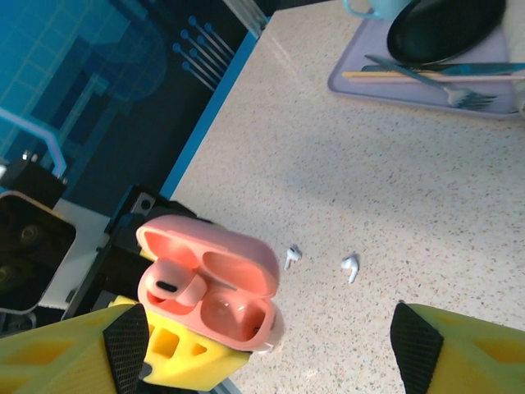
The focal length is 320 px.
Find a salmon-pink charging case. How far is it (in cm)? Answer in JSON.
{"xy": [212, 278], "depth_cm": 12.2}
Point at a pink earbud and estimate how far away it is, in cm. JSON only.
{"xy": [170, 281], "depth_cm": 11.7}
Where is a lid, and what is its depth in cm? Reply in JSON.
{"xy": [232, 258], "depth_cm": 11.0}
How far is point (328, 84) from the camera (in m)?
0.556
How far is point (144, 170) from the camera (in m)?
0.755
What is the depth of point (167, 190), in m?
0.768
